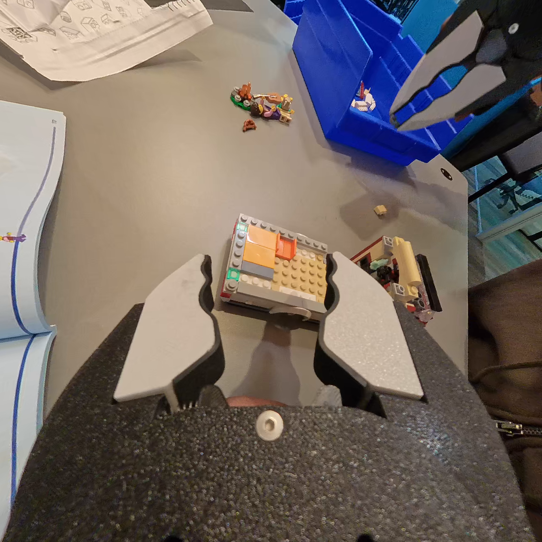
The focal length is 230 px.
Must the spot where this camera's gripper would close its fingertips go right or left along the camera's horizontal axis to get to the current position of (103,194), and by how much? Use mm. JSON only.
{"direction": "left", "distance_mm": 120}

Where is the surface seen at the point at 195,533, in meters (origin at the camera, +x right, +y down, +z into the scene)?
(-0.012, 0.042, 0.037)

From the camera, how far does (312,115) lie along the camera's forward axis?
353 millimetres

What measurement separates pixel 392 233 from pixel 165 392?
1.034 ft

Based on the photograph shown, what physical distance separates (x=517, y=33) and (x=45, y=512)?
38.5cm

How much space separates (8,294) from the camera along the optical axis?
0.096 metres

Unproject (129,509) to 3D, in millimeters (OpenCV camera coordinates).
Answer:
(-24, 41, 39)

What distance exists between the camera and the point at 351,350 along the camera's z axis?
71 millimetres

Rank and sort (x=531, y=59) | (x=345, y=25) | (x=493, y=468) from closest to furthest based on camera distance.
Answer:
(x=493, y=468) < (x=531, y=59) < (x=345, y=25)

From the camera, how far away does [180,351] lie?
7.0 centimetres

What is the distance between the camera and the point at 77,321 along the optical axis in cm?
12.6

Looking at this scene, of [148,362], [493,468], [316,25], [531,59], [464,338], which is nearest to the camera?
[493,468]

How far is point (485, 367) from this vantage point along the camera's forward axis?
22.4 cm

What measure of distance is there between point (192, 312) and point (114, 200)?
0.135 meters

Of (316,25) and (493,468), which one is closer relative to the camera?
(493,468)

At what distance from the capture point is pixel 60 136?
0.166 meters

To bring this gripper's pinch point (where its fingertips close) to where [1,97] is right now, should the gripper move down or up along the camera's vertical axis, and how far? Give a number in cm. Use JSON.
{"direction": "up", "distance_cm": 11.4}

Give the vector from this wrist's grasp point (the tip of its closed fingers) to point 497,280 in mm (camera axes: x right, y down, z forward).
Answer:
(290, 22, 146)

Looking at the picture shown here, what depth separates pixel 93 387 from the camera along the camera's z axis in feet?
0.199

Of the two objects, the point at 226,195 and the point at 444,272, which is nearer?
the point at 226,195

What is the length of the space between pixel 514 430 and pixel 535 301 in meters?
0.130

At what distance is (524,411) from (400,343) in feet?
0.721

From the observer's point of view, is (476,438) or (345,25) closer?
(476,438)

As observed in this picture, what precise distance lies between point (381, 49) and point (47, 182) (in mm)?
629

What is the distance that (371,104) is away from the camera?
0.460 m

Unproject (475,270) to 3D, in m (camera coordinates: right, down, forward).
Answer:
(1.864, -0.004, 2.075)

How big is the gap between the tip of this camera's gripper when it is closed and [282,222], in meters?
0.092
